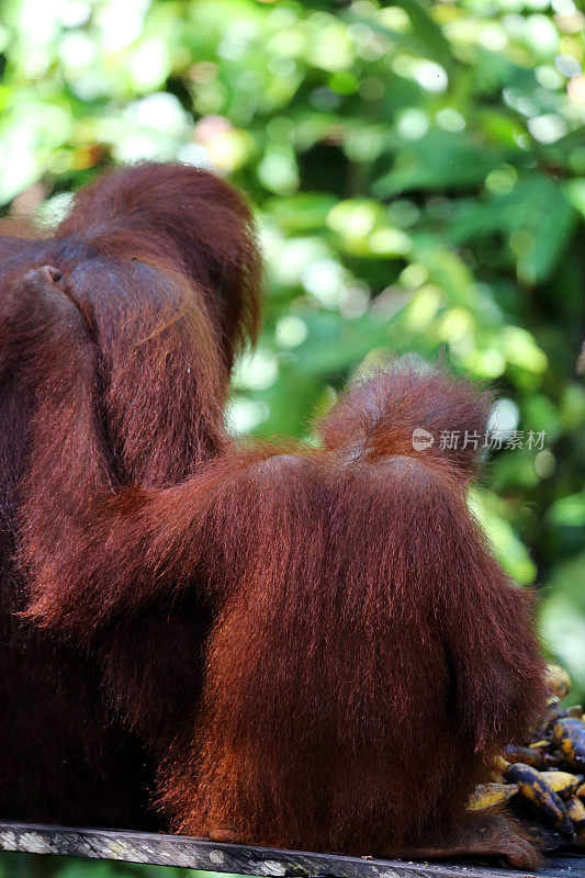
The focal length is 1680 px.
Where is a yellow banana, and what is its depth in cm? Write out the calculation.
Pixel: (540, 797)
Edge pixels: (513, 765), (572, 836)
Size in the image = sqrt((572 - 513)^2 + (836 - 765)^2) = 92 px
Physical size: about 10.5 cm
Depth = focal length * physical size / size in the image = 1680 * 10.5 / 92 = 191.7 cm
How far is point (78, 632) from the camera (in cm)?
168.7
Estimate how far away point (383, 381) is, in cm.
186.1
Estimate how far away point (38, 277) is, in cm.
175.5
